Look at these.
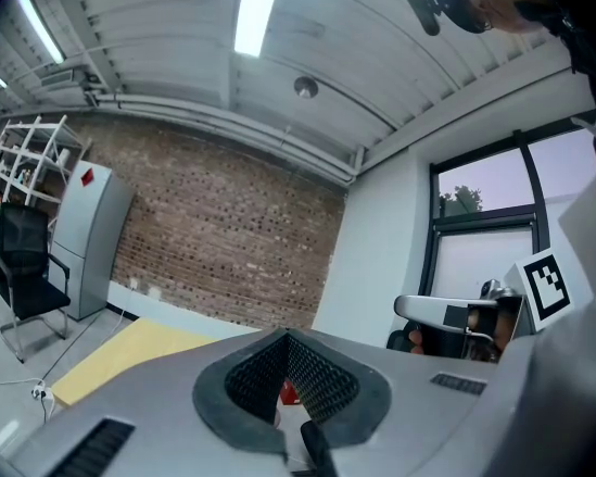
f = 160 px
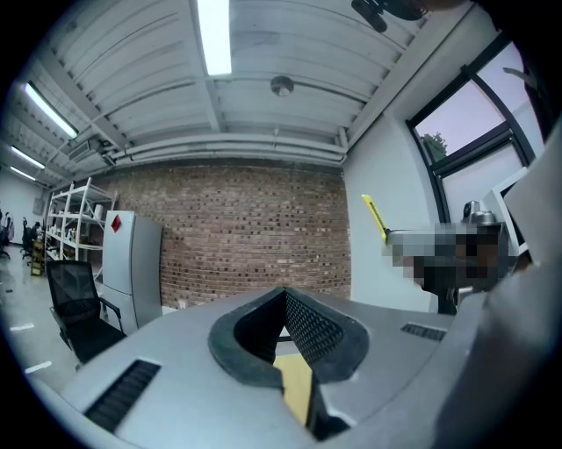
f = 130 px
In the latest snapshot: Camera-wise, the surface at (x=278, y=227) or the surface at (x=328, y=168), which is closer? the surface at (x=278, y=227)
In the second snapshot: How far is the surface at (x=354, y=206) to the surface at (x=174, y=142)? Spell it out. two hundred forty-nine centimetres
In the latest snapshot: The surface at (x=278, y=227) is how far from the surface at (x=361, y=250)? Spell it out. one hundred nine centimetres
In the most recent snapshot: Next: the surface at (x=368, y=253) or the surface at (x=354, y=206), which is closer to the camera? the surface at (x=368, y=253)
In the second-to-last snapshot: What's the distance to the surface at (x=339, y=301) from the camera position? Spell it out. one hundred seventy-one centimetres
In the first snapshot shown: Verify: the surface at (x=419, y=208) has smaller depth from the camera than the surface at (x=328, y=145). yes
